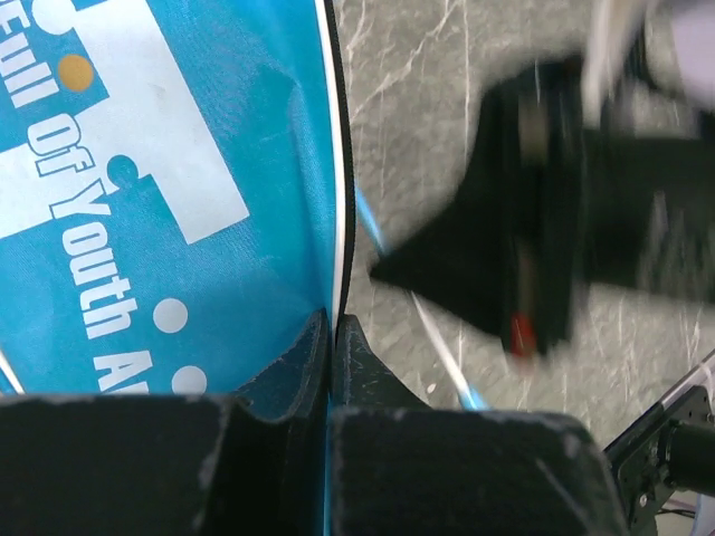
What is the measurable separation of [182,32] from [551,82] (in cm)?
11.8

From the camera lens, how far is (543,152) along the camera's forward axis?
122 mm

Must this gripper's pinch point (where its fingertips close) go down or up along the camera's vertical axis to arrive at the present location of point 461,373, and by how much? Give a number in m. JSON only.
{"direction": "down", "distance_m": 0.057}

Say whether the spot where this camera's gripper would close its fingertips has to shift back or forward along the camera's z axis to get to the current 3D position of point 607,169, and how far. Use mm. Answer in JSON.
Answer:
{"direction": "back", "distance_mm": 26}

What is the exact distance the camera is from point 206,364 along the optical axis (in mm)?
147

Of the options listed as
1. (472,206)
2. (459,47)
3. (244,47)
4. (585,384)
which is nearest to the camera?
(244,47)

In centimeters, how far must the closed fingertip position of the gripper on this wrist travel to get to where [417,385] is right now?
16.5

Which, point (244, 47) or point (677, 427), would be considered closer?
point (244, 47)

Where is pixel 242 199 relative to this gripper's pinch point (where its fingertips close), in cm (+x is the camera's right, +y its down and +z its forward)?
(-3.1, -4.1, -0.6)

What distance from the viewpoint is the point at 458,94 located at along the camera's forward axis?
33.9 cm

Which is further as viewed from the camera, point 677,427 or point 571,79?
point 677,427

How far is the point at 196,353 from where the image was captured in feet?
0.48

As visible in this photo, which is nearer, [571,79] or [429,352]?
[571,79]

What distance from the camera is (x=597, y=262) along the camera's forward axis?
13.0 centimetres

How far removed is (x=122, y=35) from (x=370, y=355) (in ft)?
0.44

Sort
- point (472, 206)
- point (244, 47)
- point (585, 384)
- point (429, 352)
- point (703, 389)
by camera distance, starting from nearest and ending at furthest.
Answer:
point (244, 47) → point (472, 206) → point (429, 352) → point (585, 384) → point (703, 389)

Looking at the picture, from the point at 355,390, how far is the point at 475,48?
0.35 m

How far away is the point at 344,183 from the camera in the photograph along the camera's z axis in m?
0.13

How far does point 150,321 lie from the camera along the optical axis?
5.75 inches

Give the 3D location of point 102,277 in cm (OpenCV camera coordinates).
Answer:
(-8.5, 0.2, 14.5)

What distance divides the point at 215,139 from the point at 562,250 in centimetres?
11.4

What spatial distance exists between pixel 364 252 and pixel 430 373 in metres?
0.10

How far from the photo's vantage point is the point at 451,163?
329 millimetres

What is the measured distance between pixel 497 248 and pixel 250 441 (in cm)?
14.0

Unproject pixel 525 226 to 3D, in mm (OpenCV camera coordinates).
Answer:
(54, -14, 138)

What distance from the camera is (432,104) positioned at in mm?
324

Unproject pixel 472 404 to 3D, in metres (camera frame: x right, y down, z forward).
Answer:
(0.085, 0.098, 0.319)
